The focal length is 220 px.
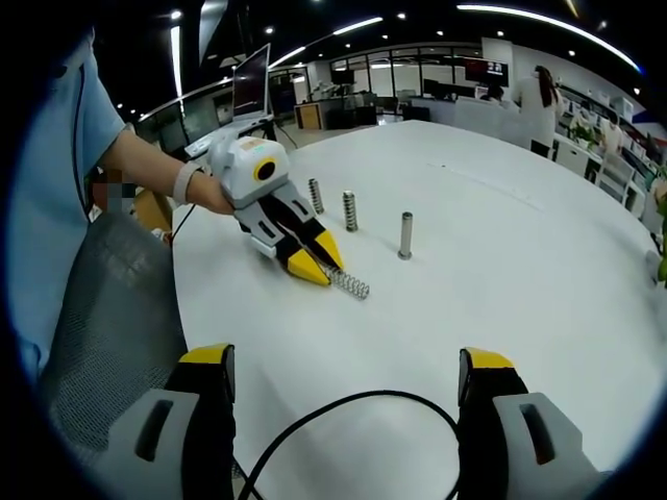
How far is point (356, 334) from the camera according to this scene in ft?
0.63

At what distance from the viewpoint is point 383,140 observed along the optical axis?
0.67 m

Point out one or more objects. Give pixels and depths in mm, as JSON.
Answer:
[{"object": "bare pin", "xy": [405, 234], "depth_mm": 232}]

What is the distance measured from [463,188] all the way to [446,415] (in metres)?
0.39

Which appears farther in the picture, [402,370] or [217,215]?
[217,215]

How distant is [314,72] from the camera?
4.46 metres

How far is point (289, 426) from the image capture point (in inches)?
5.19

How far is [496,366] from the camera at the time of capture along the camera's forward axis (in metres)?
0.07

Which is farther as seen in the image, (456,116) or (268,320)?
(456,116)

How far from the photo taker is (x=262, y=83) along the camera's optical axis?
0.47m

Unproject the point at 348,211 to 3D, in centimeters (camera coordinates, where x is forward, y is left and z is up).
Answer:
(28.5, -0.8, 5.5)

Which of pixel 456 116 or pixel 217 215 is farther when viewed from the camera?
pixel 456 116

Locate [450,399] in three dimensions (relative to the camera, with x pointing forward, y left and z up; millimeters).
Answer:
(132, -86, -116)

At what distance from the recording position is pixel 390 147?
0.60 meters

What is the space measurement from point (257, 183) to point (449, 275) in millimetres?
232

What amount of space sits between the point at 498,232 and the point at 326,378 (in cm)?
29.8

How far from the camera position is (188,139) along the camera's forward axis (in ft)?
13.08

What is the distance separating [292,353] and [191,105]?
642.0cm
